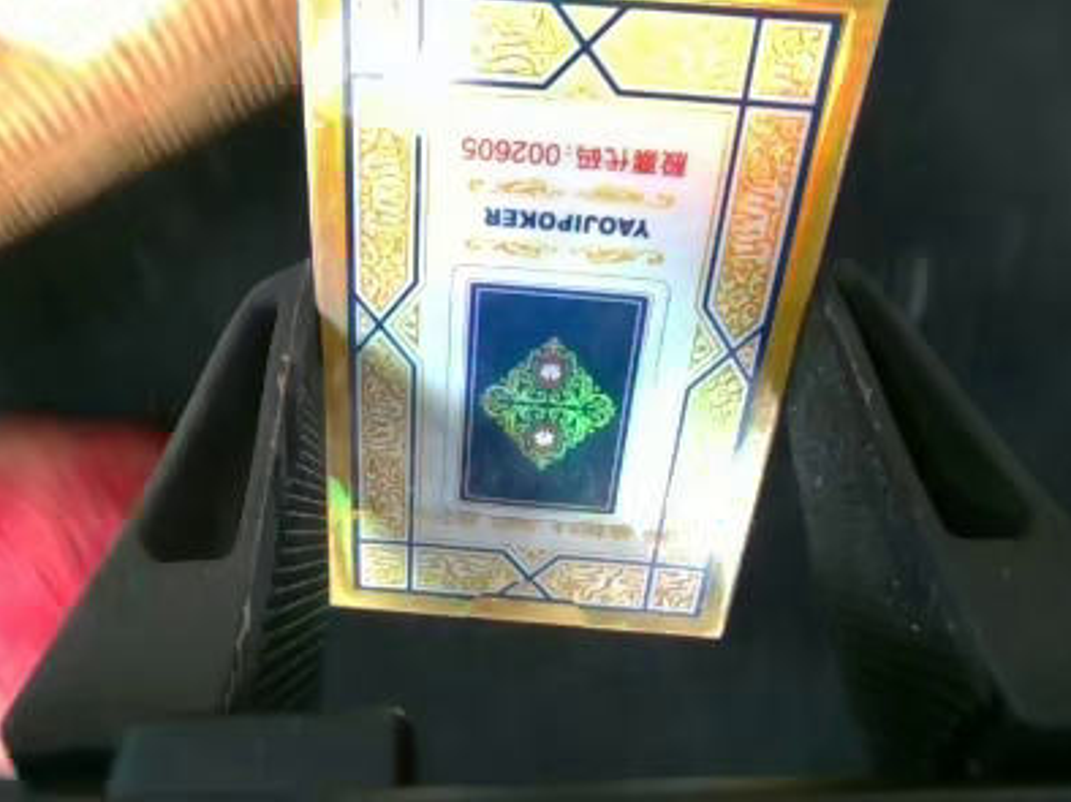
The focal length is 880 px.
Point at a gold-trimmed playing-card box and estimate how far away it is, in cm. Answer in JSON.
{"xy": [585, 96], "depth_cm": 9.2}
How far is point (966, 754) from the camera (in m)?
0.069
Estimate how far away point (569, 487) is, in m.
0.116
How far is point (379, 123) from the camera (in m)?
0.095
